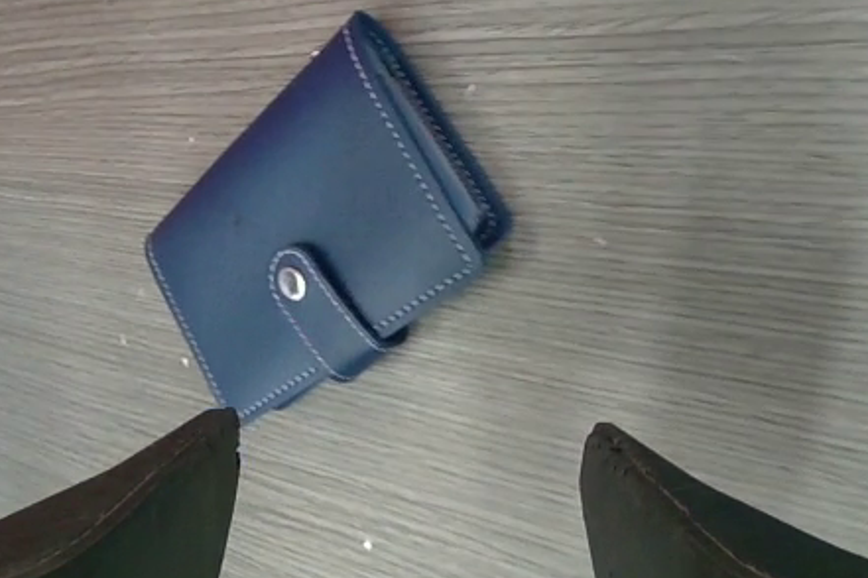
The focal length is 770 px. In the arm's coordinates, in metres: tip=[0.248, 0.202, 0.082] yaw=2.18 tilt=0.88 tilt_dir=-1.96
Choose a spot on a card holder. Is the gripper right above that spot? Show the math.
Card holder: at (349, 211)
Where the gripper would land: (544, 378)
Gap right in the image ≈ -0.048 m
Gap up in the image ≈ 0.042 m
Image right, in the arm's axes = (cos(yaw), sin(yaw)) = (cos(2.18), sin(2.18)) = (-0.572, 0.820)
Image up, in the arm's axes = (-sin(yaw), cos(yaw)) = (-0.820, -0.572)
Move = gap right × image right + gap up × image up = -0.048 × (-0.572, 0.820) + 0.042 × (-0.820, -0.572) = (-0.007, -0.063) m
Goal = tip + move = (0.248, 0.202) + (-0.007, -0.063) = (0.241, 0.139) m
Length of the move = √((-0.007)² + (-0.063)²) = 0.063 m
Lined up (within 0.02 m)? 0.063 ≥ 0.02, so no
